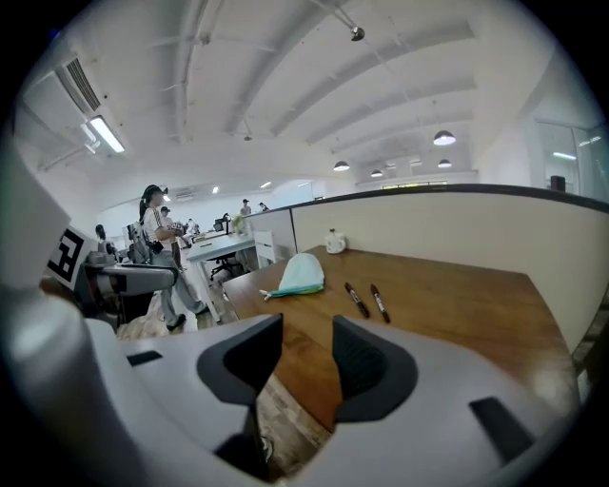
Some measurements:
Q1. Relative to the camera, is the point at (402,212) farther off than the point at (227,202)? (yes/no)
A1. No.

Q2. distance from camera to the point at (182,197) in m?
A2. 3.75

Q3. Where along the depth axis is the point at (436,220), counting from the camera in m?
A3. 0.41

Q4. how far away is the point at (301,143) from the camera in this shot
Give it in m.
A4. 4.22

